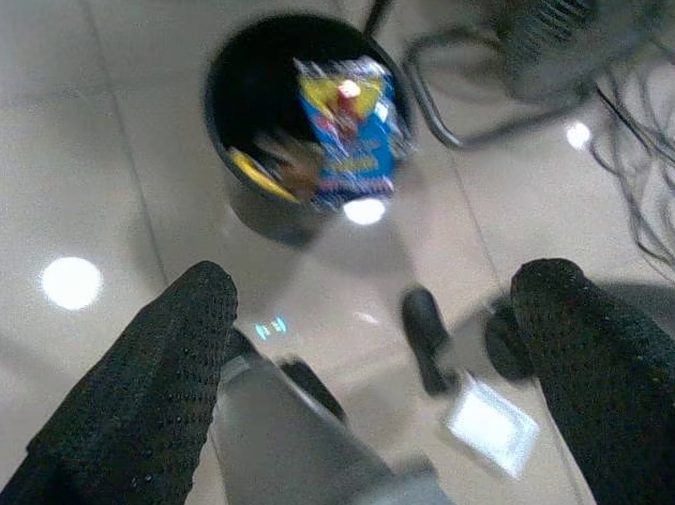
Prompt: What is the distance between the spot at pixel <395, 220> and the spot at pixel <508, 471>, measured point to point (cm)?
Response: About 45.1 centimeters

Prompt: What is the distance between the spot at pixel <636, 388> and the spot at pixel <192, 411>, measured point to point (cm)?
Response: About 7.0 centimeters

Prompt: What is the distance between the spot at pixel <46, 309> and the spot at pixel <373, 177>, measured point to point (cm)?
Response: About 48.8 centimeters

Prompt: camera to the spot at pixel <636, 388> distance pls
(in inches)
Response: About 2.5 inches

